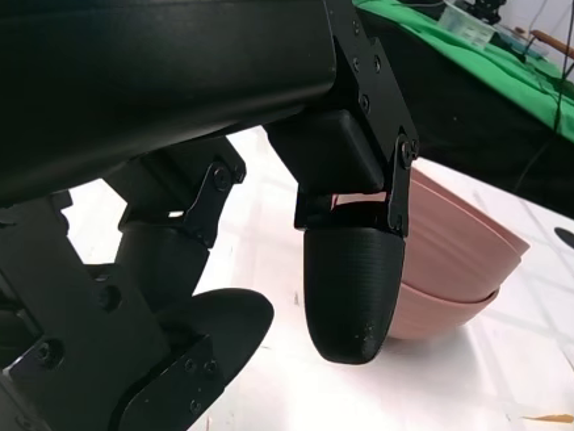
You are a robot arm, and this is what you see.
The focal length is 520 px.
**Question:** distance from camera to the spot at pixel column 305, row 147 (mm)? Return JSON.
**Answer:** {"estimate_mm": 128}

**Question:** Find the distance between the spot at pixel column 310, row 410 and the camera. I need it in mm. Return JSON.
**Answer:** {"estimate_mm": 252}

**Question:** Which object lies further away from the lens, the spot at pixel column 565, row 330 or the spot at pixel column 447, row 20? Return JSON.
**Answer:** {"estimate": "spot at pixel column 447, row 20"}

